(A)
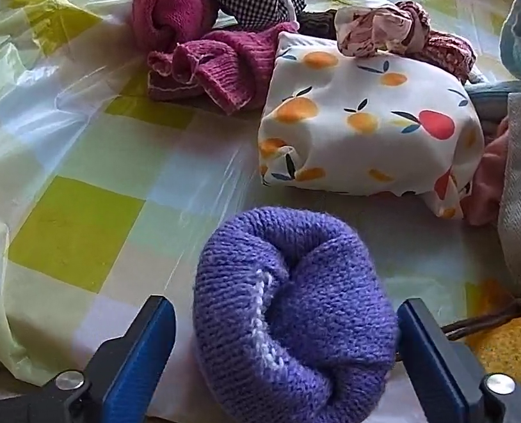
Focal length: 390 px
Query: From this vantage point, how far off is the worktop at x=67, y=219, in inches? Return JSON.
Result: {"value_in": 7.0}
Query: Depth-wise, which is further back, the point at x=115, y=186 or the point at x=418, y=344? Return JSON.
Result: {"value": "point at x=115, y=186"}
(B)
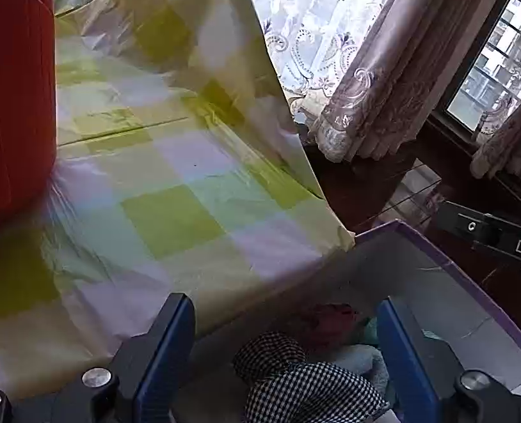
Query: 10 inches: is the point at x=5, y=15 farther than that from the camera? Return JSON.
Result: {"value": false}
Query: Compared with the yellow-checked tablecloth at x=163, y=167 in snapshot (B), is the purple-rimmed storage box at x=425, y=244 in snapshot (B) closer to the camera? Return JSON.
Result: {"value": false}
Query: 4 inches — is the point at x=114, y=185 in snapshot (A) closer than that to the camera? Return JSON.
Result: {"value": false}
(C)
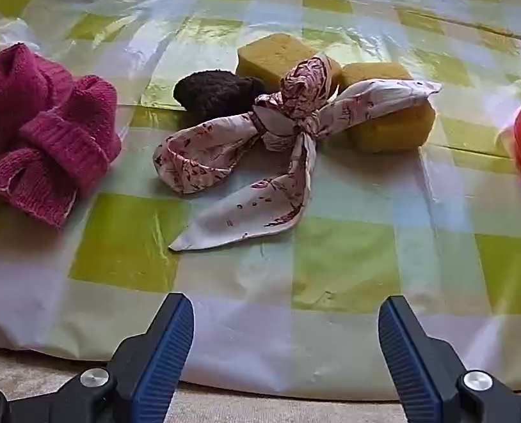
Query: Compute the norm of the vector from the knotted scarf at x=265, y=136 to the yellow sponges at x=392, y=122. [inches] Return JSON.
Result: {"value_in": 3.1}
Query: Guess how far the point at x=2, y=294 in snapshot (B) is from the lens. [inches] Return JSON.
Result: {"value_in": 7.3}
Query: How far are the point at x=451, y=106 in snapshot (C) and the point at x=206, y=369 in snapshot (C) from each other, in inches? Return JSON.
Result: {"value_in": 10.7}
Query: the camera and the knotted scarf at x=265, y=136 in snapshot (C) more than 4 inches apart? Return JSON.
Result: {"value": true}
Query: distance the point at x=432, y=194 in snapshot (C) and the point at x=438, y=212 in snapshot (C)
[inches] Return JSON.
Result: {"value_in": 0.5}
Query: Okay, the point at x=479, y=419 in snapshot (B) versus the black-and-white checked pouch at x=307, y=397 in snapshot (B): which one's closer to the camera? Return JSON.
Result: {"value": "point at x=479, y=419 in snapshot (B)"}
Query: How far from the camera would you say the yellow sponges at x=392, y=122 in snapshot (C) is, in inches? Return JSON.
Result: {"value_in": 8.9}
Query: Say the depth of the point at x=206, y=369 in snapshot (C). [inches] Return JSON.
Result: {"value_in": 6.3}
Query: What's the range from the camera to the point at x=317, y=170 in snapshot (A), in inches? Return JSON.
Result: {"value_in": 6.6}
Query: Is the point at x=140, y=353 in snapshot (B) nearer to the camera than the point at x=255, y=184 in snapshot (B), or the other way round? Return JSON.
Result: {"value": "point at x=140, y=353 in snapshot (B)"}
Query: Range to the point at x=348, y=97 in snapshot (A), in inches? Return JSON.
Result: {"value_in": 7.0}
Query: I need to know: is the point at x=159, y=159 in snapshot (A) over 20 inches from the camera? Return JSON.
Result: {"value": false}
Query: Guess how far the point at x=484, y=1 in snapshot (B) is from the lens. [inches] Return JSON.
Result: {"value_in": 43.7}
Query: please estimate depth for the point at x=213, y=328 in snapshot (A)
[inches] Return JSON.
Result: {"value_in": 3.7}
